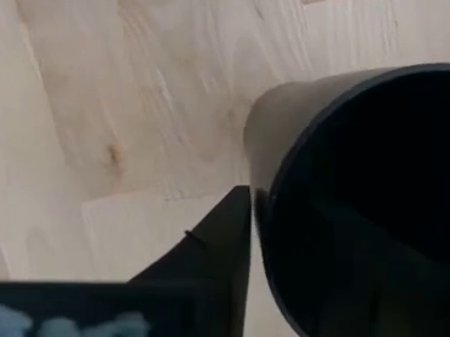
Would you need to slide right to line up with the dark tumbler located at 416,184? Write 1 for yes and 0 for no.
1
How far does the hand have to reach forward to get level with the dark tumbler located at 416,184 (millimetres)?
16
